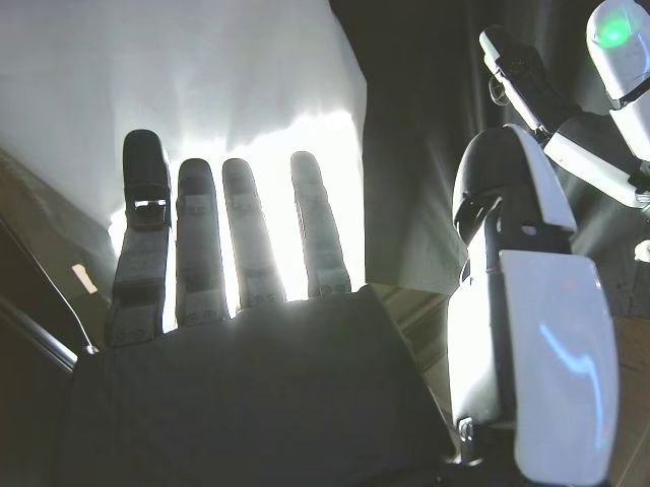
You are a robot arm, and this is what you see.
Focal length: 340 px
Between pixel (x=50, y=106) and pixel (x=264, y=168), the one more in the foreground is pixel (x=50, y=106).
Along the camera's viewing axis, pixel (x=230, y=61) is 318 millimetres out.
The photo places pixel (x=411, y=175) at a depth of 519 millimetres.
